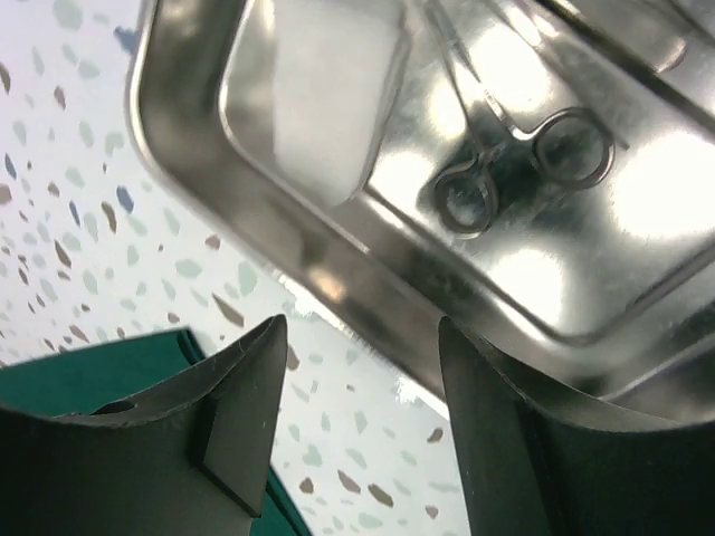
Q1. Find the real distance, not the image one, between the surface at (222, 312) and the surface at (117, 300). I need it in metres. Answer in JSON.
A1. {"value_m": 0.096}

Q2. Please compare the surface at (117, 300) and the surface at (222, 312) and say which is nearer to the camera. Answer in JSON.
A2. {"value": "surface at (222, 312)"}

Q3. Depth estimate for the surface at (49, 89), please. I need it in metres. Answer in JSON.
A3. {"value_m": 0.244}

